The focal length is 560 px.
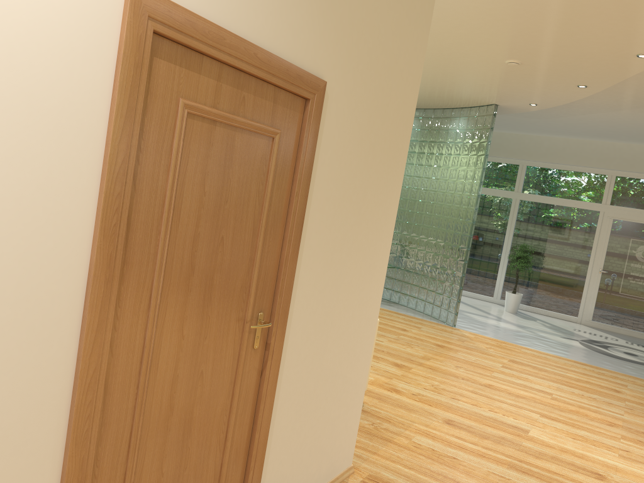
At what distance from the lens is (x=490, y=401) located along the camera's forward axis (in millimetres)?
5225

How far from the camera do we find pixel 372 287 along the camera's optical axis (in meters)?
3.19

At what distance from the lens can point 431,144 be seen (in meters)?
9.29

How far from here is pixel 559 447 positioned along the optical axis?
439 cm

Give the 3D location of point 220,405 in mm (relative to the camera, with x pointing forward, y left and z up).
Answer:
(2176, 396, -642)

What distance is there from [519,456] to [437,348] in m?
2.84

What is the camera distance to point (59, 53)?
1342 mm

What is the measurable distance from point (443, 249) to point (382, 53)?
6397 millimetres

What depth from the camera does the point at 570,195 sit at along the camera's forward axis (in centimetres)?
1094

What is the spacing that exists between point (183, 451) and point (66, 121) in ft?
4.11

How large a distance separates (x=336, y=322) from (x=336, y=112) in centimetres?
107

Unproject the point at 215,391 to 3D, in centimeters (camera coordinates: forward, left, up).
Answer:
(213, 41, -57)

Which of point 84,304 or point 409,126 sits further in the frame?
point 409,126

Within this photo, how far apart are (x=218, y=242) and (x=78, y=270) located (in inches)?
22.3

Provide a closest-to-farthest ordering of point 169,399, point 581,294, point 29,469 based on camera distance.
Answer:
point 29,469, point 169,399, point 581,294

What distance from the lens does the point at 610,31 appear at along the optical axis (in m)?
4.57

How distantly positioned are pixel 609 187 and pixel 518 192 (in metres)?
1.66

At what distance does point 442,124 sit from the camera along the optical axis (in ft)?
30.0

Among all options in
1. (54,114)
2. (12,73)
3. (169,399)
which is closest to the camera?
(12,73)

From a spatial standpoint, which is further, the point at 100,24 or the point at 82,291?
the point at 82,291

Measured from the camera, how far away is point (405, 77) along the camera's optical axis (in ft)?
9.96

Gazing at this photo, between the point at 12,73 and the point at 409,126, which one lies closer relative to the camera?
the point at 12,73

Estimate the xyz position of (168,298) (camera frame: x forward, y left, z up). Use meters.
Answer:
(1.82, 0.50, -0.19)
